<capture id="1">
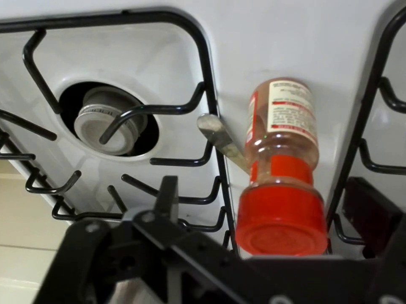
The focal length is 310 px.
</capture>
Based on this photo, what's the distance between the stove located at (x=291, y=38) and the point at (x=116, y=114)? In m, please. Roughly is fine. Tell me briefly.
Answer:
Around 0.17 metres.
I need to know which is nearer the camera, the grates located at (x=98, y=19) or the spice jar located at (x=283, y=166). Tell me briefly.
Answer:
It looks like the spice jar is nearer.
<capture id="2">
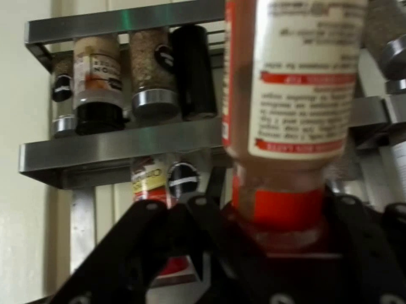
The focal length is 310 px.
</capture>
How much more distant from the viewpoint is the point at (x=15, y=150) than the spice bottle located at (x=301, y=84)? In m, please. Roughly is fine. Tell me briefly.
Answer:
It's 0.23 metres deeper.
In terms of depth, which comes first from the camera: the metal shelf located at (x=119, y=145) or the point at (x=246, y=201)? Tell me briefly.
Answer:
The point at (x=246, y=201).
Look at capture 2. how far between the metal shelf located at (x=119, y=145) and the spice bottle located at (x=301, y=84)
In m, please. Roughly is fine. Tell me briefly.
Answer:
0.19 metres
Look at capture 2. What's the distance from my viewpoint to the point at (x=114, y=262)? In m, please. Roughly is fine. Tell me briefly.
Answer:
That's 0.09 metres.
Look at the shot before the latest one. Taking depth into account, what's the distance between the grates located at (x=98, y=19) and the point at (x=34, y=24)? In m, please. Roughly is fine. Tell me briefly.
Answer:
It's about 0.05 metres.
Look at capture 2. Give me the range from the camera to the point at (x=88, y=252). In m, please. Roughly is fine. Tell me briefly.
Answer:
0.31 metres from the camera.
